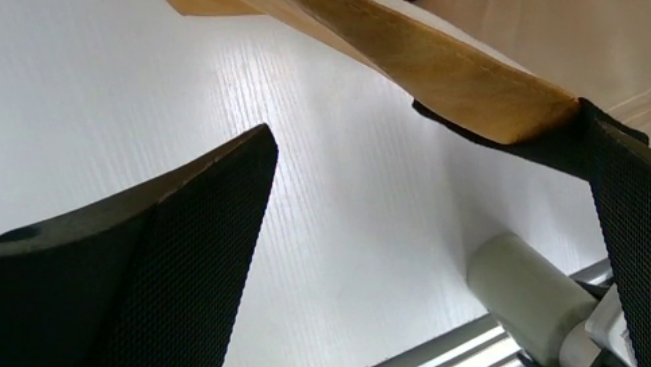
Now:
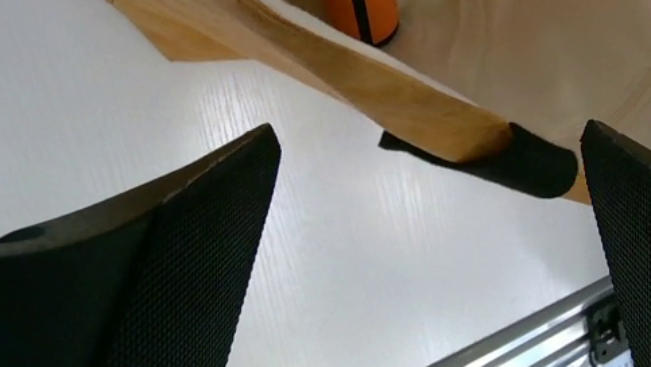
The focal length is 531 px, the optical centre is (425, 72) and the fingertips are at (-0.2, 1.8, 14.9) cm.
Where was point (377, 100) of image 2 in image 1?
[425, 76]
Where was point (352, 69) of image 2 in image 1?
[402, 38]
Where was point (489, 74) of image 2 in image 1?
[530, 35]
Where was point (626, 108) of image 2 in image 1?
out of view
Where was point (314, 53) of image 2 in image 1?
[357, 19]
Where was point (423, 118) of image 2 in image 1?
[477, 95]
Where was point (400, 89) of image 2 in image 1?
[458, 63]
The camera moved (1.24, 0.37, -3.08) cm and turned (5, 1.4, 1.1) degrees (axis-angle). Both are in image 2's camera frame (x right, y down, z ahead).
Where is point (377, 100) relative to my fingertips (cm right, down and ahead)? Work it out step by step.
Match in image 1: (425, 76)
Lens distortion: small
Without the rotation = (425, 76) rotated by (-5, -1.4, -1.1) degrees = (413, 123)
Shift in x = 413 - 377 = 36 px
Pixels from centre = 413 - 425 = -12 px
Depth = (focal length * move right - pixels from centre * move ahead) / shift = (531 * 1.24 - (-12) * (-3.08)) / 36 = (658.44 - 36.96) / 36 = 621.48 / 36 = 17.3 cm
Right of the camera = (x - centre x) * depth / focal length = (377 - 425) * 17.3 / 531 = -1.6 cm
Down from the camera = (y - centre y) * depth / focal length = (100 - 72) * 17.3 / 531 = 0.9 cm
From the fingertips = (right, down, depth) - fingertips = (-1.6, 0.9, 17.3) - (-0.2, 1.8, 14.9) = (-1.4, -0.9, 2.4) cm
Between the fingers? no
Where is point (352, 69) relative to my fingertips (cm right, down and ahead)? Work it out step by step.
Match in image 1: (402, 38)
Lens distortion: small
Without the rotation = (402, 38) rotated by (-5, -1.4, -1.1) degrees = (389, 85)
Shift in x = 389 - 352 = 37 px
Pixels from centre = 389 - 425 = -36 px
Depth = (focal length * move right - pixels from centre * move ahead) / shift = (531 * 1.24 - (-36) * (-3.08)) / 37 = (658.44 - 110.88) / 37 = 547.56 / 37 = 14.8 cm
Right of the camera = (x - centre x) * depth / focal length = (352 - 425) * 14.8 / 531 = -2.0 cm
Down from the camera = (y - centre y) * depth / focal length = (69 - 72) * 14.8 / 531 = -0.1 cm
From the fingertips = (right, down, depth) - fingertips = (-2.0, -0.1, 14.8) - (-0.2, 1.8, 14.9) = (-1.8, -1.9, -0.1) cm
Between the fingers? maybe
